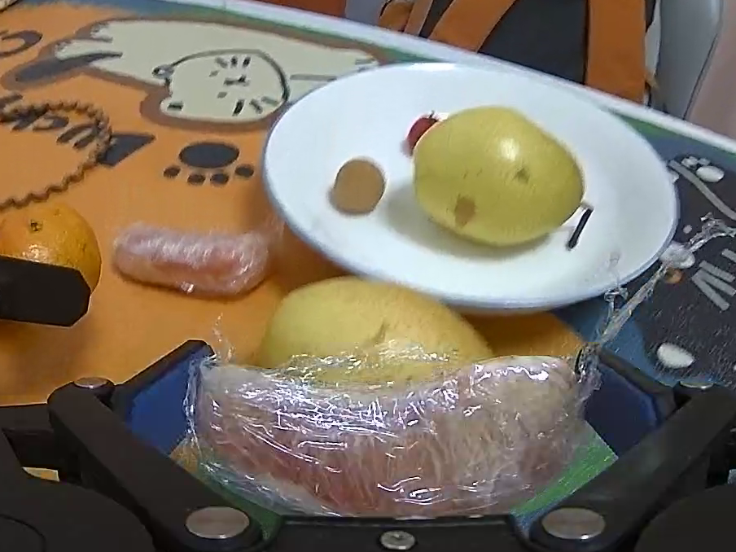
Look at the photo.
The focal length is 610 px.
> Judging by the image, how wide do you think the pear at x=494, y=177 is? Report lengths in cm. A rough figure will do.
7
> Need depth of the backpack from the camera. Report lengths in cm. A rough figure will do.
67
> Straight-line distance, the pear at x=494, y=177 to the backpack at x=571, y=8? Report lengths in cm. A rough figure will do.
49
